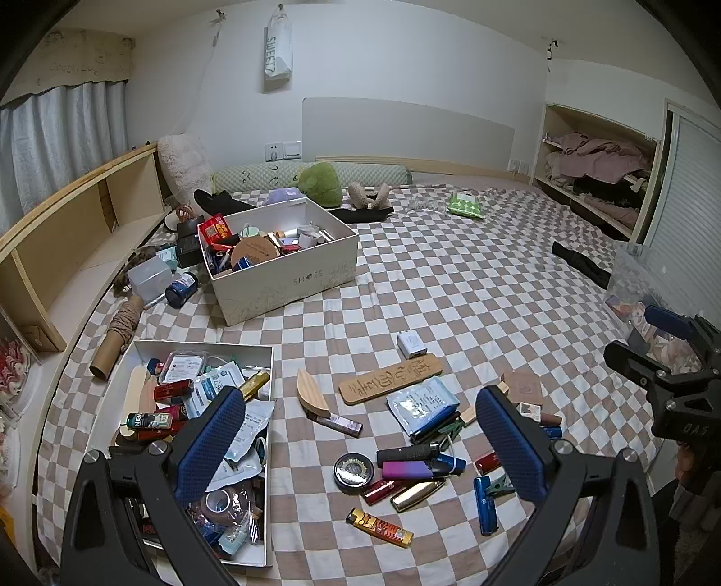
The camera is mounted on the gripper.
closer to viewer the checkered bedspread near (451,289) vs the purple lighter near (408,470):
purple lighter
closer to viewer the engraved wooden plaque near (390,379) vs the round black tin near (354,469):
round black tin
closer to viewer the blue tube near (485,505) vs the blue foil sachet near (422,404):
blue tube
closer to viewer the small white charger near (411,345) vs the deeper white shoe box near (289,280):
small white charger
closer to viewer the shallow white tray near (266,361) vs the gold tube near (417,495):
gold tube
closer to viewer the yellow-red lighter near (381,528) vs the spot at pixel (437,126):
yellow-red lighter near (381,528)
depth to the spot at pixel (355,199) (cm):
90.0
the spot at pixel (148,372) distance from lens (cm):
35.1
